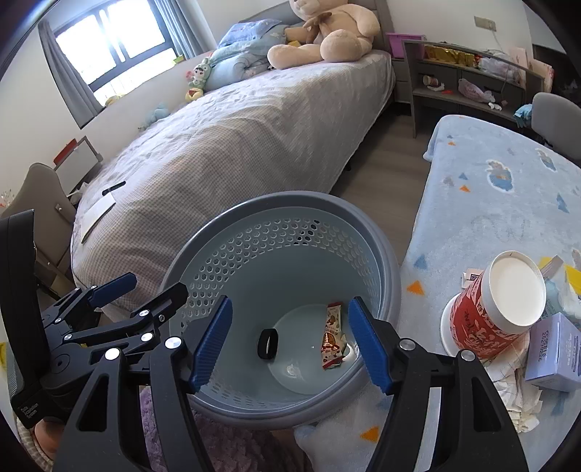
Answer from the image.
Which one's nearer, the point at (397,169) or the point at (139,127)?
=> the point at (397,169)
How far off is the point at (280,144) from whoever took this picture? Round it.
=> Approximately 56 cm.
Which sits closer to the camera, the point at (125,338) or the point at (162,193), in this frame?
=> Closer: the point at (125,338)
